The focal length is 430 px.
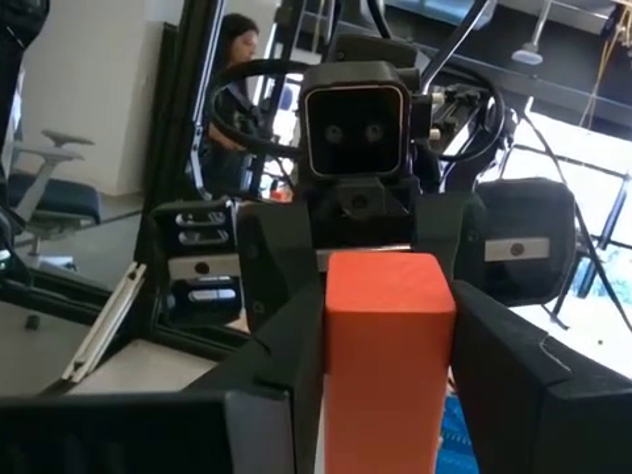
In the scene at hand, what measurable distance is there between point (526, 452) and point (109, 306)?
557 mm

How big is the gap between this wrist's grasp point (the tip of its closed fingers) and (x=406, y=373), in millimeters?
19

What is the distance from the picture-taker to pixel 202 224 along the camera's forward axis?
0.636ft

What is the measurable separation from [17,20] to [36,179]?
1638 mm

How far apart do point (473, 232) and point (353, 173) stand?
0.062 m

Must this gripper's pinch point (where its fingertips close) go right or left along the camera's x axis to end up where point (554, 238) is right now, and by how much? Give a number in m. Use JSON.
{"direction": "right", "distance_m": 0.086}

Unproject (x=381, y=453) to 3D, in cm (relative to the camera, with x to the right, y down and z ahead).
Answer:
(1.6, 5.3, 10.3)

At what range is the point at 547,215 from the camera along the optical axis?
179 mm

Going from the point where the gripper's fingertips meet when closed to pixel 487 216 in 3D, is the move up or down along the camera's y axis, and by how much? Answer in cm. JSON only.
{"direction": "up", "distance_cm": 2.6}

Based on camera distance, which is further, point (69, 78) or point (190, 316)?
point (69, 78)

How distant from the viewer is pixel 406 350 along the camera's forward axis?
0.092 meters

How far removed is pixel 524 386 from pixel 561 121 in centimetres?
455.2

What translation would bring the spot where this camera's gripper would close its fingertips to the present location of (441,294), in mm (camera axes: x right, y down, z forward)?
(8, -5, -14)

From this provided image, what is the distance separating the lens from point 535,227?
0.180m

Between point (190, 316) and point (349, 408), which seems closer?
point (349, 408)

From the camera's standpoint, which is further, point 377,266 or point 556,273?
point 556,273

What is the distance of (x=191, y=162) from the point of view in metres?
0.545

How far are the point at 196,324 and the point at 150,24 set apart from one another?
355.7cm

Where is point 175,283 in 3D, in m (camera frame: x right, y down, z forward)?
(-0.063, 0.021, 0.200)

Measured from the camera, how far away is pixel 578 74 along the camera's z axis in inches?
148.47

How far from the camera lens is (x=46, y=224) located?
213.9 centimetres

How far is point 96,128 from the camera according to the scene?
3153 mm

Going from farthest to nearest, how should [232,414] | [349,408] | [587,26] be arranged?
[587,26] > [349,408] > [232,414]

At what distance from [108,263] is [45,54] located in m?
1.551

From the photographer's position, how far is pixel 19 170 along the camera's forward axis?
6.900 ft

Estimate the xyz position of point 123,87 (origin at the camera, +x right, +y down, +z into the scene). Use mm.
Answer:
(-1364, -1067, 3152)

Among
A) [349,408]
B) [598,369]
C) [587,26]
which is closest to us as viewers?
[598,369]
